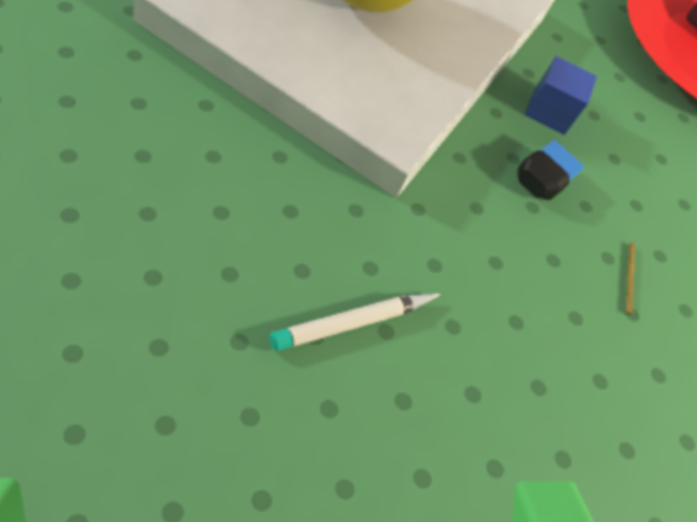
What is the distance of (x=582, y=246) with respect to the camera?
40.4 centimetres

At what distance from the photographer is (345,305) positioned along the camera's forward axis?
0.34 metres

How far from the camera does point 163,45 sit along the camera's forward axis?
15.87 inches

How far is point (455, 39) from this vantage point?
43.7cm

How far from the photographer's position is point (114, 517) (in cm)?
27.0

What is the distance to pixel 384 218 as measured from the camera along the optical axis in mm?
379

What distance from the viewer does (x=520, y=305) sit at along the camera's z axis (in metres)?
0.37

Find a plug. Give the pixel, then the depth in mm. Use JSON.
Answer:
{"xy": [549, 170], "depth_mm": 404}

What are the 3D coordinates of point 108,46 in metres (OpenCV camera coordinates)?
(-0.128, -0.114, 0.392)

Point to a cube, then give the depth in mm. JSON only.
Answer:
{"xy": [561, 96], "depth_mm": 429}

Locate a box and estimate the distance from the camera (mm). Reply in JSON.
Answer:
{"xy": [338, 48], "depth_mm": 407}

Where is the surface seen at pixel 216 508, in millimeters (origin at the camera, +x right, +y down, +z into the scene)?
(-51, 96, 281)

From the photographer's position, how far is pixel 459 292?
366 mm

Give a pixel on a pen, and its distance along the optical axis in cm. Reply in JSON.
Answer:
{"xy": [347, 321], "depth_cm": 33.1}
